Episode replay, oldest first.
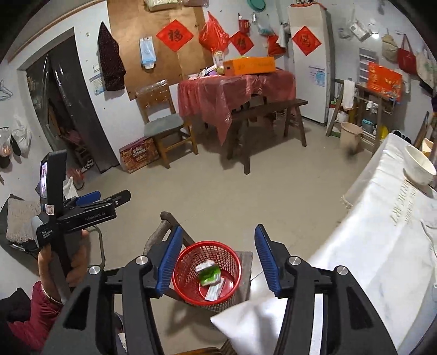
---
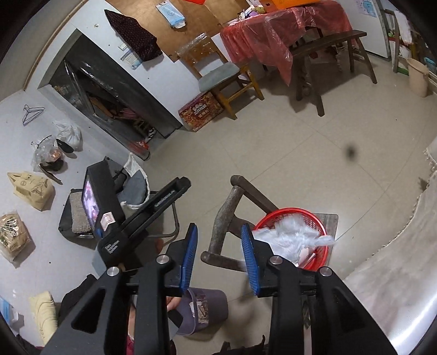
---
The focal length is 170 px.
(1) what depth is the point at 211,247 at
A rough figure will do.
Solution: about 41 cm
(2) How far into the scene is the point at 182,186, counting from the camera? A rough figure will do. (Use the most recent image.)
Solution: about 19 cm
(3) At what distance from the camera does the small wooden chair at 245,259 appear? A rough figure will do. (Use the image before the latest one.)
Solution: about 61 cm
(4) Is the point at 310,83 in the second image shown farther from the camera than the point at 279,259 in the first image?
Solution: yes
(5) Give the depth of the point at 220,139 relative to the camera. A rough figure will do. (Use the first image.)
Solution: about 131 cm
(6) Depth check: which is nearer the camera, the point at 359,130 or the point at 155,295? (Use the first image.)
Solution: the point at 155,295
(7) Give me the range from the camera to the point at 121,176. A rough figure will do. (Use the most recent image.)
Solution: about 123 cm
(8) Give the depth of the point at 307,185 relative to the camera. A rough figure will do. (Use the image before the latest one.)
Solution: about 121 cm
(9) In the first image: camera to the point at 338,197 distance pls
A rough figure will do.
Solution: about 106 cm
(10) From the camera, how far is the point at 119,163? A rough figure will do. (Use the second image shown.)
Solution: about 187 cm
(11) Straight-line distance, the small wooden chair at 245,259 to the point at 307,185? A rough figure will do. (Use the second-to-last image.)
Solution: about 88 cm
